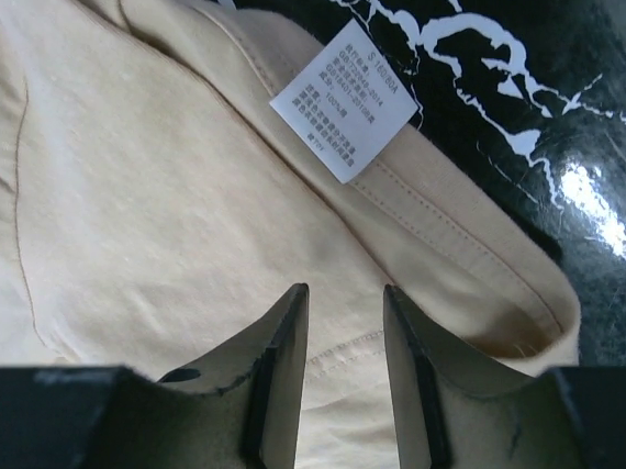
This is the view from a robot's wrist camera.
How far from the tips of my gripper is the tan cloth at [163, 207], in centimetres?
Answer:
7.5
